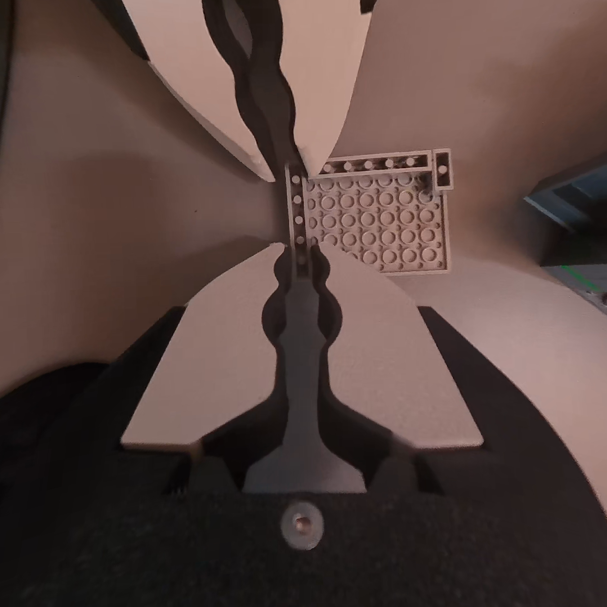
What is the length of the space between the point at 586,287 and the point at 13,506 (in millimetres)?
176

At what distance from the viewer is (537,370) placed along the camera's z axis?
15.3 centimetres

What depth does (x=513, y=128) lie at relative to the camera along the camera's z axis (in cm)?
14.5

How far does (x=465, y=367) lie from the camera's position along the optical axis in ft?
0.261

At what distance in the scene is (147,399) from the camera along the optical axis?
2.88 inches

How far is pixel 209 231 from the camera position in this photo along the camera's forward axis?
159 millimetres

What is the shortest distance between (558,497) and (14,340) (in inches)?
8.13

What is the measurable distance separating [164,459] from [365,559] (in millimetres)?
35

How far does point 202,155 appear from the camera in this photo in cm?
15.6

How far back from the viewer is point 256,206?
156 millimetres

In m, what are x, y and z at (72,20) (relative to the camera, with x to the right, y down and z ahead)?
(-0.106, -0.131, 0.155)

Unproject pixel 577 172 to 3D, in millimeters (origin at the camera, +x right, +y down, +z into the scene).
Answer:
(86, -42, 110)

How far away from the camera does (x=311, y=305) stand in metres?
0.158

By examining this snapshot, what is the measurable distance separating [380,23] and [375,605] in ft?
0.612

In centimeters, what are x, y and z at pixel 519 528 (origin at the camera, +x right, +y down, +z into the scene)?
(3.1, 3.2, 5.6)

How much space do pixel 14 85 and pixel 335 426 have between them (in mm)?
207

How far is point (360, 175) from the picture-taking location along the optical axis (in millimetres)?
146
